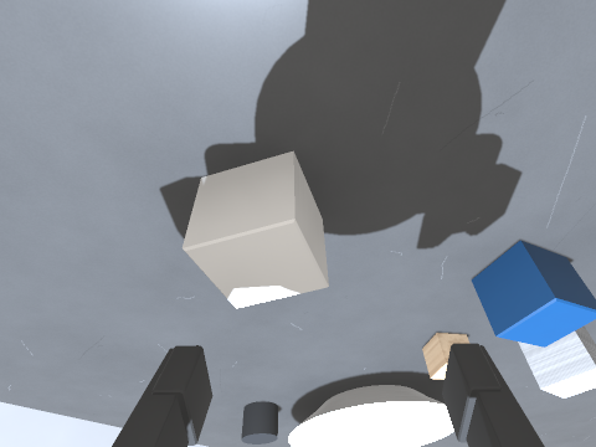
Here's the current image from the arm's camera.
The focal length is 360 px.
Which is farther out, the plate @ (375, 420) or the cube @ (440, 353)? Reply in plain English. From the camera's viewpoint, the farther of the plate @ (375, 420) and the cube @ (440, 353) is the plate.
Checking: how far is the block @ (258, 232) from my camera right now (inches)? A rough figure will do. Reply in plain English. Measured from the camera, the block @ (258, 232) is 5 inches away.
Please tell me the depth of the spot at (591, 240) as seen from the camera. (in inches) A rough figure will do. Reply in plain English. The camera is separated from the spot at (591, 240) by 7 inches.
The spot at (568, 431) or the cap @ (260, 422), farther from camera? Reply in plain English. Out of the spot at (568, 431) and the cap @ (260, 422), the one further from the camera is the spot at (568, 431).
Guess how far the spot at (227, 71) is from the lens. (in inches) A rough figure will do. Reply in plain English. Along the camera's viewing axis, the spot at (227, 71) is 5 inches out.
